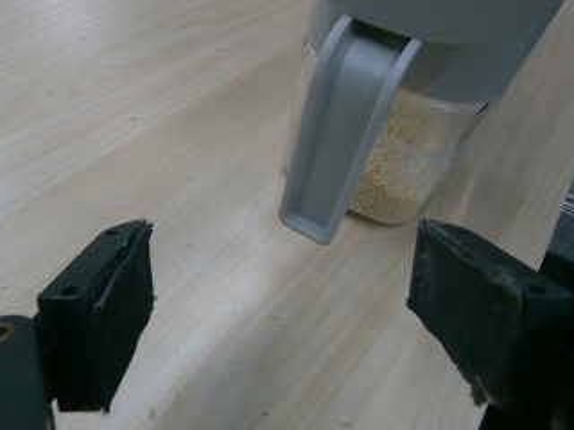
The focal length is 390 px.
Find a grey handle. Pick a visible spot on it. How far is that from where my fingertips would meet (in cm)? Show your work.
Where the fingertips would meet: at (284, 241), depth ≈ 11.4 cm
Grey handle: at (366, 56), depth ≈ 10.4 cm
Forward = object depth − fingertip depth = 10.4 − 11.4 = -1.0 cm
Right of the fingertips ≈ 2.1 cm
Down from the fingertips ≈ -5.0 cm
Distance = √(forward² + right² + down²) = √((-1.0)² + 2.1² + (-5.0)²) = 5.5 cm
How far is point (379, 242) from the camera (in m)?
0.172
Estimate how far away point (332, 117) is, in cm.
11.4
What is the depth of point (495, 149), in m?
0.218
